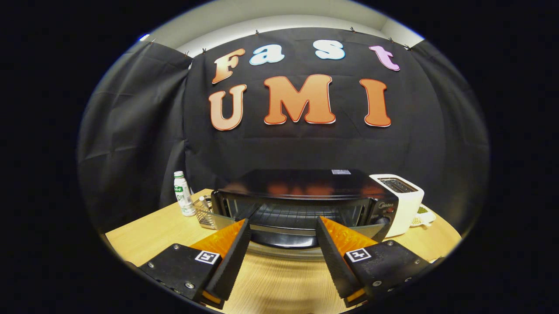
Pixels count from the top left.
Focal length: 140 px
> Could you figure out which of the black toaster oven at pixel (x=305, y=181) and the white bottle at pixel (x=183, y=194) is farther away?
I'd go with the white bottle.
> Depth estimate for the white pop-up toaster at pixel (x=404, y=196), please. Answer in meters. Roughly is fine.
Roughly 0.22 meters.
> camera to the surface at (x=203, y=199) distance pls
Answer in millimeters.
307 millimeters.
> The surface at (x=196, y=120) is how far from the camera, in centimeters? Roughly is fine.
Around 78 centimeters.
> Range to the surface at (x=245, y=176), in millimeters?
I'd estimate 306 millimeters.
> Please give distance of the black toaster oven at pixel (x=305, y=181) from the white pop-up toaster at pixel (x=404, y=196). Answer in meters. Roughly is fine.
The distance is about 0.23 meters.
